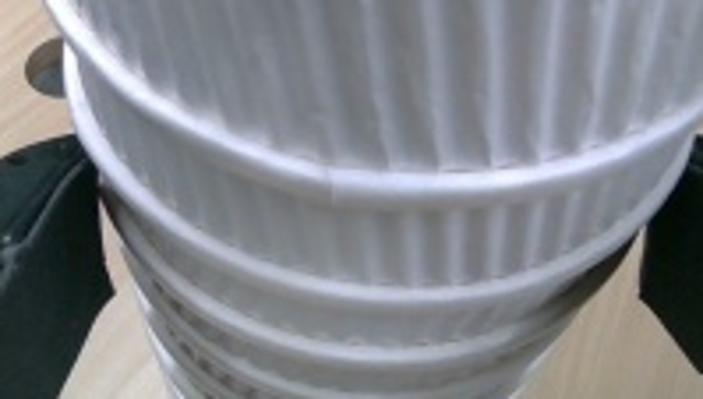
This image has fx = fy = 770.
- how far away is the surface at <30, 217> from the camera in this shot
I need it in cm. Digits only.
= 7.6
- distance from camera to the surface at <164, 220>? I need it in cm. Digits only.
= 7.6
- Tell me the distance from the viewpoint to the surface at <595, 153>. I need it in cm. Digits only.
= 6.2
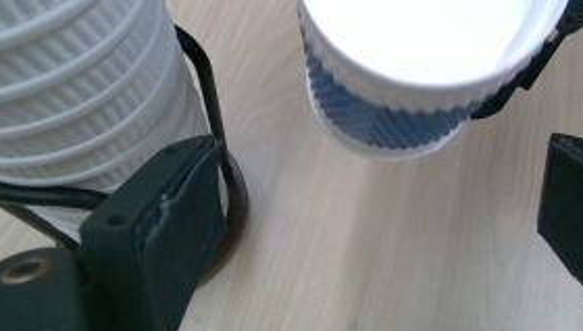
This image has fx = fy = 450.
- how far away is the surface at <38, 269> from the camera in this shot
I need it in cm. Digits only.
= 6.8
- distance from camera to the surface at <425, 75>? I need it in cm. Digits only.
= 8.8
- Tell me the distance from the viewpoint to the surface at <344, 234>. I need it in cm. Digits only.
= 28.1
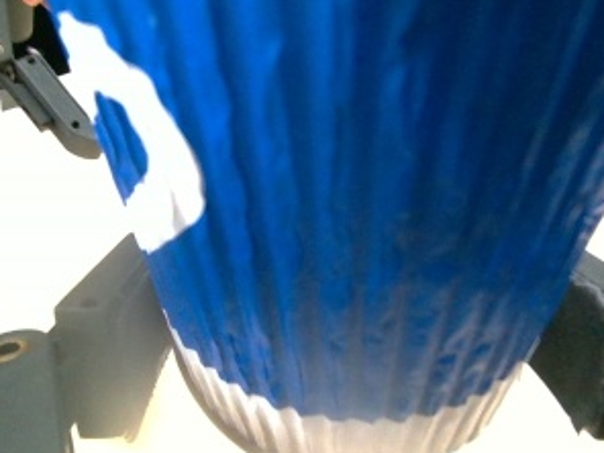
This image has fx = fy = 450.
- how far away is the surface at <70, 123> from the camera in this shot
I need it in cm. Digits only.
= 16.1
- distance from camera to the surface at <574, 9>? I need it in cm. Digits only.
= 3.4
- Tell me the distance from the viewpoint to the surface at <437, 429>. I need it in cm. Digits only.
= 6.9
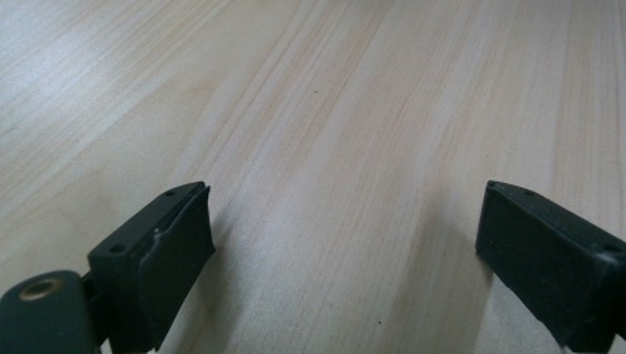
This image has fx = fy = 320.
- how far away is the surface at <62, 111> from the camera in this shot
I need it in cm. Digits only.
= 12.8
- distance from camera to the surface at <365, 241>? I need it in cm. Digits only.
= 10.3
- Tell me the distance from the viewpoint to the surface at <579, 272>. I need it in cm. Digits only.
= 6.0
